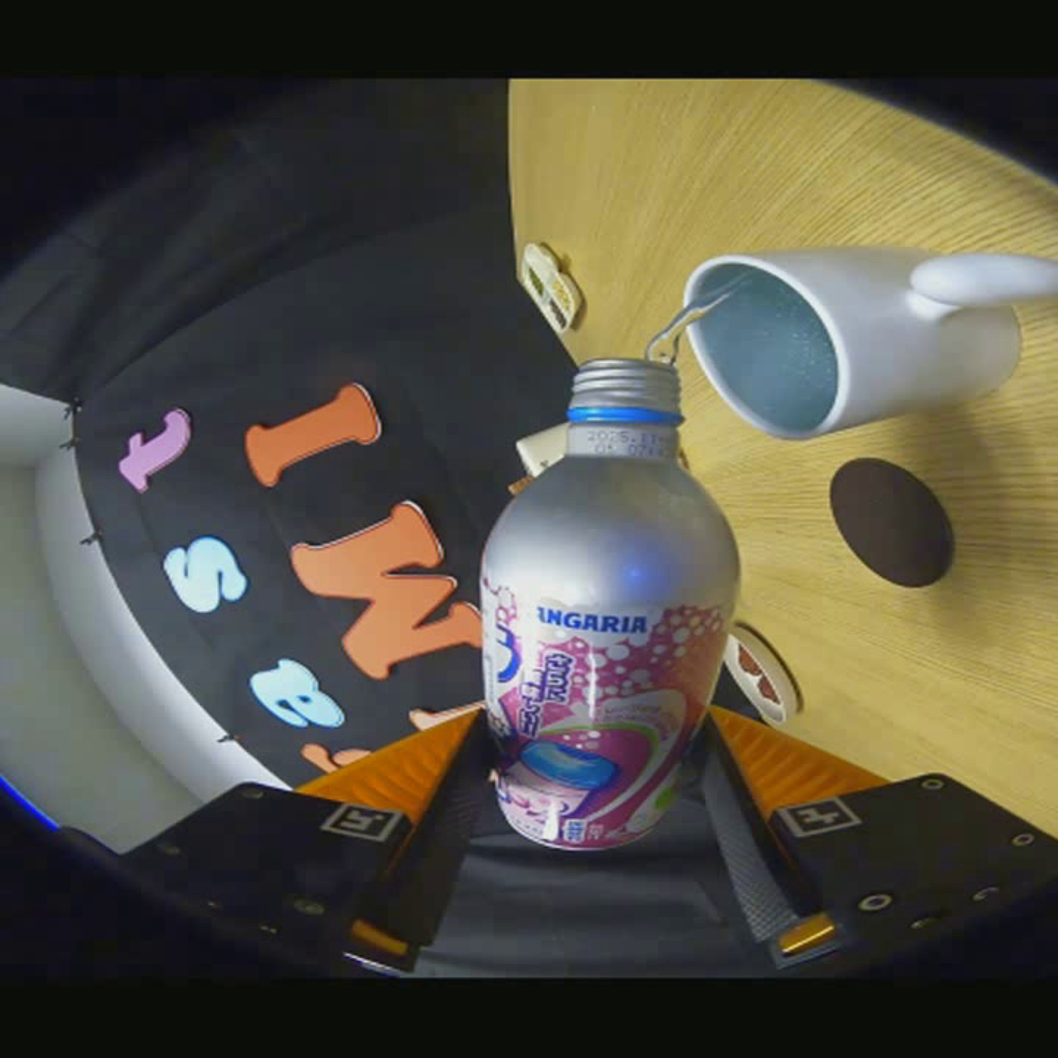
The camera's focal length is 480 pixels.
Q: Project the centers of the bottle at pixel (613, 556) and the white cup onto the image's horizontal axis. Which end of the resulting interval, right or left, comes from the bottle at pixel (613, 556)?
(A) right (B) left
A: B
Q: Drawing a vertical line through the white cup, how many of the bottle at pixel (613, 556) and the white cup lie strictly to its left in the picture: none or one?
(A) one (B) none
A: A
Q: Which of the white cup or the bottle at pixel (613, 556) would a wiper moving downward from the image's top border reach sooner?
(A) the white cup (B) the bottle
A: A
